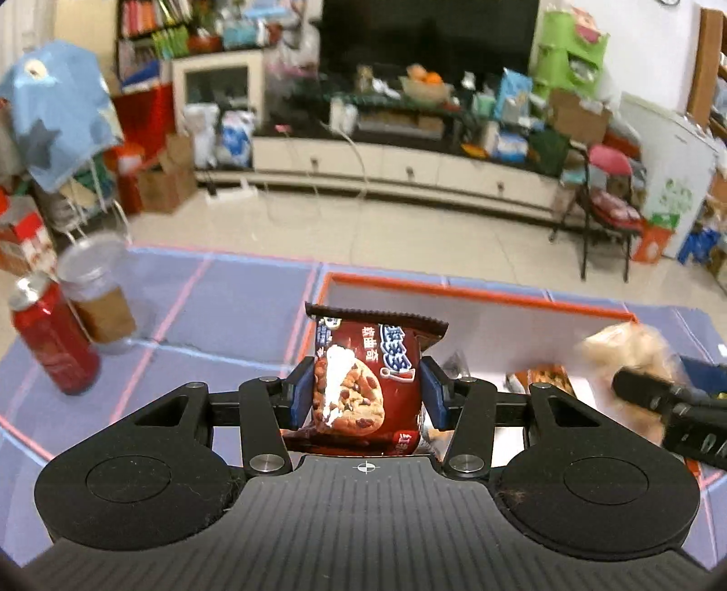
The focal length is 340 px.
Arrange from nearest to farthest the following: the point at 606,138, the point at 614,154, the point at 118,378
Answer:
the point at 118,378, the point at 614,154, the point at 606,138

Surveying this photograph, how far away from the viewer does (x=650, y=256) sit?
1360 mm

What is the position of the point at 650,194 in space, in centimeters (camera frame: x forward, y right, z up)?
(126.5, 144.6, 46.6)

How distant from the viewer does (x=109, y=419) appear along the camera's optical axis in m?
0.222

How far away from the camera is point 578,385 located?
294 mm

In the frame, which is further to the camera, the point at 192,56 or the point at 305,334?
the point at 192,56

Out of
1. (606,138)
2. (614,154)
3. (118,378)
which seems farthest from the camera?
(606,138)

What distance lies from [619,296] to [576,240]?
15.75 inches

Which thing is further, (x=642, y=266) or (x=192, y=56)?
(x=642, y=266)

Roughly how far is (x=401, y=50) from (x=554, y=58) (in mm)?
801

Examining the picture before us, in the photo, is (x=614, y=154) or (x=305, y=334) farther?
(x=614, y=154)

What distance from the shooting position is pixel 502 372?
305 mm

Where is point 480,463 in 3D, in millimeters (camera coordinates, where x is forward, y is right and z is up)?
(61, 23, -37)

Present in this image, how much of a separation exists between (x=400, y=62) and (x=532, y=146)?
2.329 feet

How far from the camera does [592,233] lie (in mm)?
1486

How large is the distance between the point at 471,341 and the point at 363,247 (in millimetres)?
939

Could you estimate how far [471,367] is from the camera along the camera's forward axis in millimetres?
303

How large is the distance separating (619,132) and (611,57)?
0.646m

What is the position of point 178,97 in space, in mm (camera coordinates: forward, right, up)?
(1266, -938, 909)

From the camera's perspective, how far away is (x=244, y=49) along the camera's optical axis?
116.3 centimetres

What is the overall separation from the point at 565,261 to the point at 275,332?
1.346m

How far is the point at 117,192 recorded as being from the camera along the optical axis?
3.834ft

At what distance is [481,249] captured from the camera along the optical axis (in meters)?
1.276
